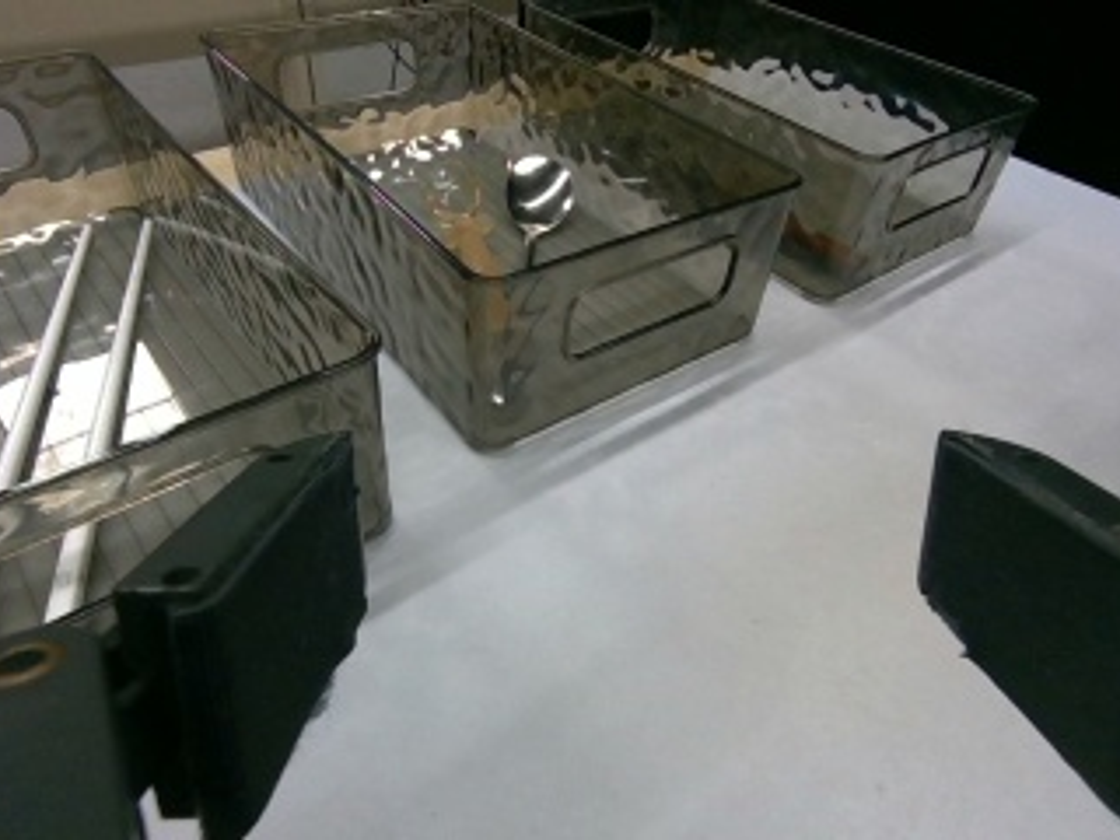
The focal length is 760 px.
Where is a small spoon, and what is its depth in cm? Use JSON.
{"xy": [540, 183], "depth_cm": 38.5}
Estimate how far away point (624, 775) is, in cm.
20.0
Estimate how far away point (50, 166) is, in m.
0.348
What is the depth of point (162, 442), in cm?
17.1
